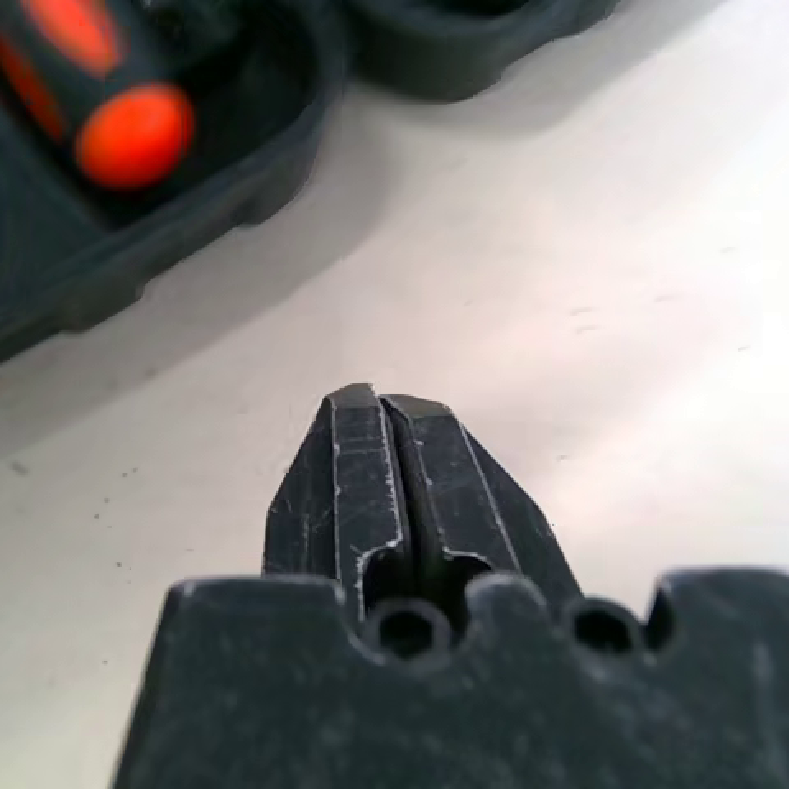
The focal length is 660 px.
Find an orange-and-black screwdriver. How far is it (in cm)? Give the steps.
Position in the image: (87, 73)
Endpoints: (30, 112), (152, 37)
Size in pixels = sqrt((152 - 30)**2 + (112 - 37)**2) = 143 px
Real size ~ 3.0 cm
Depth = focal length * real size / size in pixels = 660 * 3.0 / 143 = 13.8 cm
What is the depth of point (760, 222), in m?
0.172
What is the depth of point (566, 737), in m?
0.042
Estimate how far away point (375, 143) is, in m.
0.165
